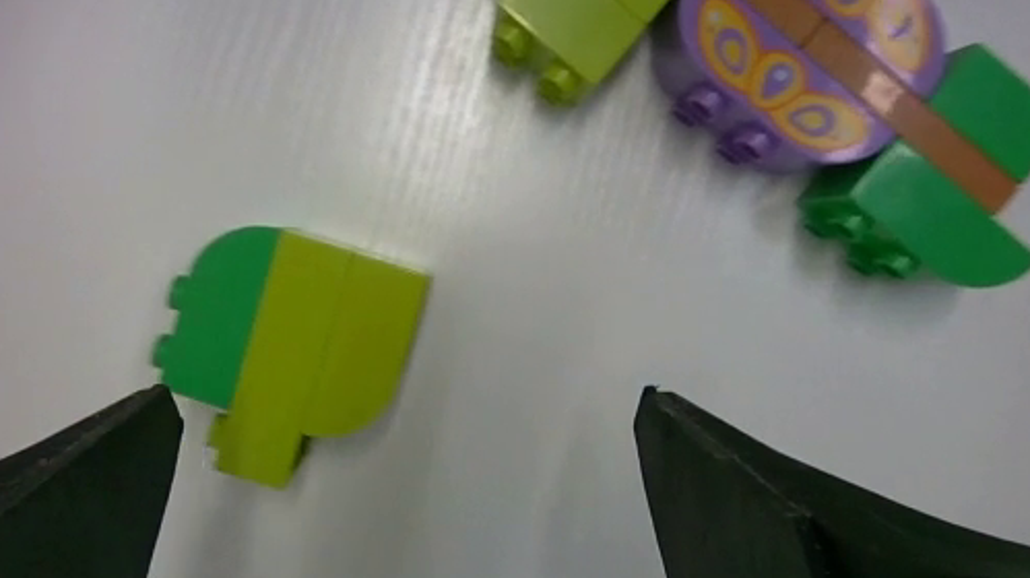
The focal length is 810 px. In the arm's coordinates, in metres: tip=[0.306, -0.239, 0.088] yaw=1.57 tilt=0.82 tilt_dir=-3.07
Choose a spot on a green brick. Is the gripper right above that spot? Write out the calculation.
Green brick: at (985, 102)
Spot straight below the gripper: (438, 361)
Offset right in the picture ≈ 0.135 m
Offset up in the picture ≈ 0.065 m
Picture right, in the arm's axes = (cos(yaw), sin(yaw)) = (cos(1.57), sin(1.57)) = (0.001, 1.000)
Picture up, in the arm's axes = (-sin(yaw), cos(yaw)) = (-1.000, 0.001)
Move = offset right * picture right + offset up * picture up = 0.135 * (0.001, 1.000) + 0.065 * (-1.000, 0.001) = (-0.065, 0.135) m
Target = tip + move = (0.306, -0.239) + (-0.065, 0.135) = (0.241, -0.104) m
Distance to move = sqrt((-0.065)^2 + 0.135^2) = 0.150 m
Lined up (within 0.02 m)? 0.150 >= 0.02, so no
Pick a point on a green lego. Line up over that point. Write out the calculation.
Green lego: at (215, 300)
Spot straight below the gripper: (438, 361)
Offset right in the picture ≈ -0.053 m
Offset up in the picture ≈ 0.019 m
Picture right, in the arm's axes = (cos(yaw), sin(yaw)) = (cos(1.57), sin(1.57)) = (0.001, 1.000)
Picture up, in the arm's axes = (-sin(yaw), cos(yaw)) = (-1.000, 0.001)
Move = offset right * picture right + offset up * picture up = -0.053 * (0.001, 1.000) + 0.019 * (-1.000, 0.001) = (-0.019, -0.053) m
Target = tip + move = (0.306, -0.239) + (-0.019, -0.053) = (0.287, -0.292) m
Distance to move = sqrt((-0.019)^2 + (-0.053)^2) = 0.056 m
Already lined up (within 0.02 m)? 0.056 >= 0.02, so no
